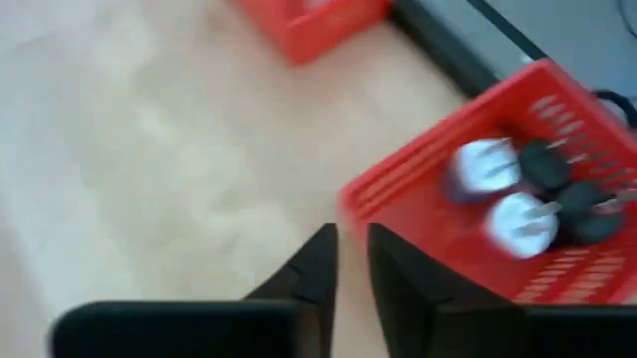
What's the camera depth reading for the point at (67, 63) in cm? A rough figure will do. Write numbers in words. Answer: twenty-three centimetres
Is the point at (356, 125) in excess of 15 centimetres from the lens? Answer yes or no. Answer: yes
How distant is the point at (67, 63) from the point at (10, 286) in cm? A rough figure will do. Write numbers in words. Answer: sixteen centimetres
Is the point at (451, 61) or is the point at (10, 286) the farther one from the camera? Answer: the point at (451, 61)
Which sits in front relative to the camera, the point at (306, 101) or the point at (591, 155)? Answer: the point at (591, 155)
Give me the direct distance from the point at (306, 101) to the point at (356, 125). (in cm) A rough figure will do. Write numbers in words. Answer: four centimetres
